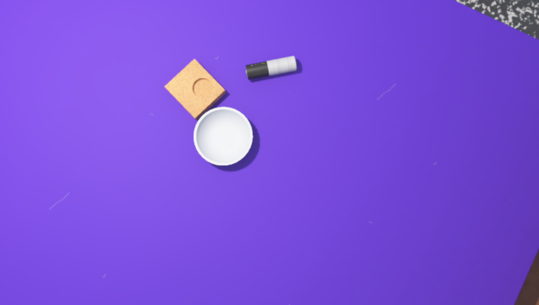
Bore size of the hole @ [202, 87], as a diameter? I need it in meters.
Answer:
approximately 0.028 m
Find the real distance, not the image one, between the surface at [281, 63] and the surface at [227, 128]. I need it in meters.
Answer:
approximately 0.117 m
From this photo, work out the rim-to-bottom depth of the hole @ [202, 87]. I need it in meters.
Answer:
approximately 0.005 m
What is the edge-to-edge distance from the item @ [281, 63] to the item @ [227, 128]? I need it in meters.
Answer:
approximately 0.050 m
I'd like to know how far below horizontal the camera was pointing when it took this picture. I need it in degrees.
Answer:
approximately 84 deg
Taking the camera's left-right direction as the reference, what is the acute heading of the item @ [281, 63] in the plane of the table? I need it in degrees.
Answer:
approximately 11 deg
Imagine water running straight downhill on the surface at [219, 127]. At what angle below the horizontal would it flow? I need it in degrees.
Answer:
approximately 2 deg
